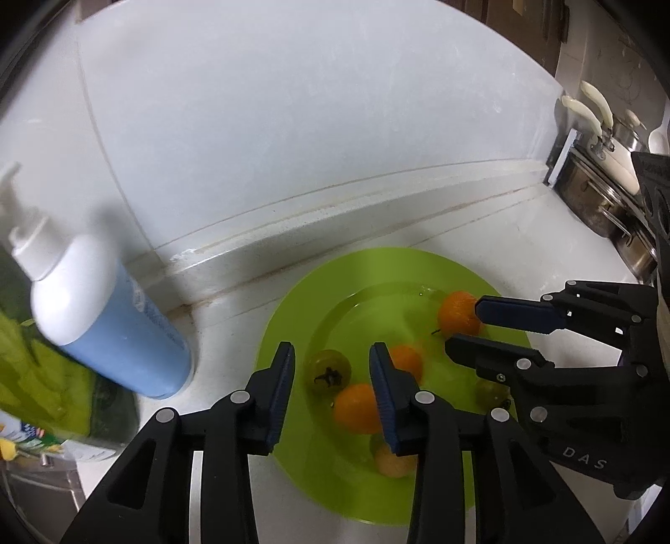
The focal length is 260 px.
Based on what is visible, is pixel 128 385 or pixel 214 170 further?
pixel 214 170

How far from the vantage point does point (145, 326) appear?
0.112m

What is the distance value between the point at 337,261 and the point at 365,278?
28 mm

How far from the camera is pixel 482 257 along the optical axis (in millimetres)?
256

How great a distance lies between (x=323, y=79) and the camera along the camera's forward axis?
5.20 inches

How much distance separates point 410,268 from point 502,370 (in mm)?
139

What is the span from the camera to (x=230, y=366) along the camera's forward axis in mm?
179

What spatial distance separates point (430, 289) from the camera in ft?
0.698

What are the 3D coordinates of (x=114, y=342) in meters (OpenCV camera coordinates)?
(-0.105, 0.028, 0.089)

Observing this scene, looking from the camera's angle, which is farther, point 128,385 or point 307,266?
point 307,266

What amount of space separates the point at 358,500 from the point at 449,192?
0.317 m

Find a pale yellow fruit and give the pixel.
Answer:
(394, 460)

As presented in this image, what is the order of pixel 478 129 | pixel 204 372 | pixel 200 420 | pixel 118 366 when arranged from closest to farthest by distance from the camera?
pixel 200 420 → pixel 118 366 → pixel 204 372 → pixel 478 129

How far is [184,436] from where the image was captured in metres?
0.062

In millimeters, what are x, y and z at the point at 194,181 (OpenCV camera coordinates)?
(-93, -70, 147)

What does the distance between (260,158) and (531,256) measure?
13.17 inches

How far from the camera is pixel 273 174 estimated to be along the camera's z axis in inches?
6.91

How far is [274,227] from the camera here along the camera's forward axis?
20.5cm
